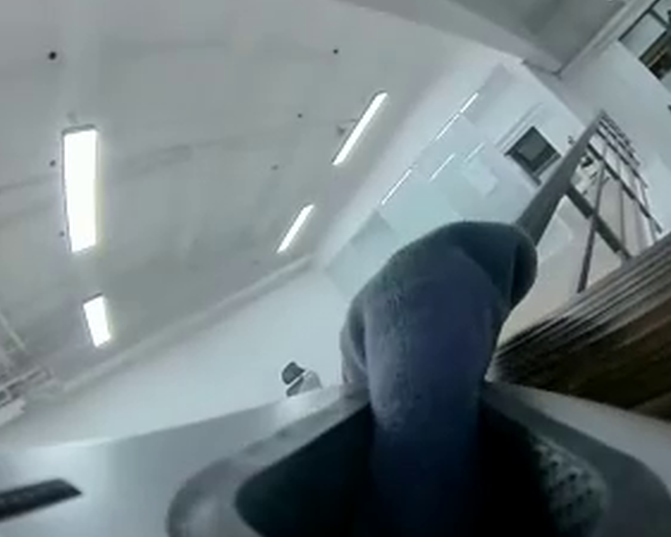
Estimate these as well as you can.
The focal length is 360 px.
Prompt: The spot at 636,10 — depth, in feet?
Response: 13.8

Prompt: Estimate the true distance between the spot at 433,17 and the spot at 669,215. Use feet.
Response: 7.9

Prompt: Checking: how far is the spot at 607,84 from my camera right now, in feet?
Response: 17.2

